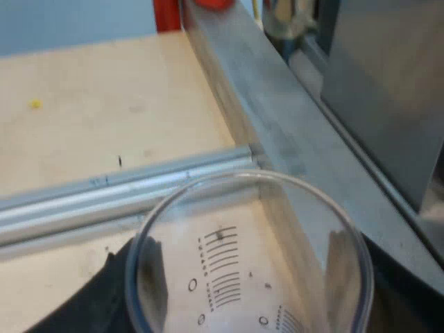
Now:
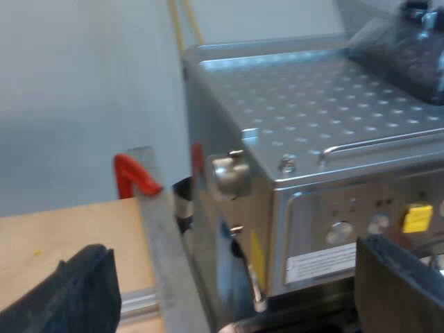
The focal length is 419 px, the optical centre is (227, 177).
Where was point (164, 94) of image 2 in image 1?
out of view
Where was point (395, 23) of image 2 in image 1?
out of view
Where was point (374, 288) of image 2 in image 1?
on the gripper
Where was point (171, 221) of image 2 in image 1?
[260, 42]
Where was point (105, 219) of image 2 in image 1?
[142, 60]
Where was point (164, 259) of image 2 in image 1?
[264, 96]
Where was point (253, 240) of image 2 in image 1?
out of view
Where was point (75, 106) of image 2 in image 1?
out of view
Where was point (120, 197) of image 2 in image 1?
[160, 33]
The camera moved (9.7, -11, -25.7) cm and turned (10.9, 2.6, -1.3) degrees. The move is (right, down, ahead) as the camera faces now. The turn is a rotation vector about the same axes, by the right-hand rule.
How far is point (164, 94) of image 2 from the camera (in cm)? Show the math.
Match in image 1: out of view, so can't triangulate
Estimated depth ≈ 118.7 cm
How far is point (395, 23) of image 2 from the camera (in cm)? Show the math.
Match in image 1: out of view, so can't triangulate
Estimated depth ≈ 37.4 cm
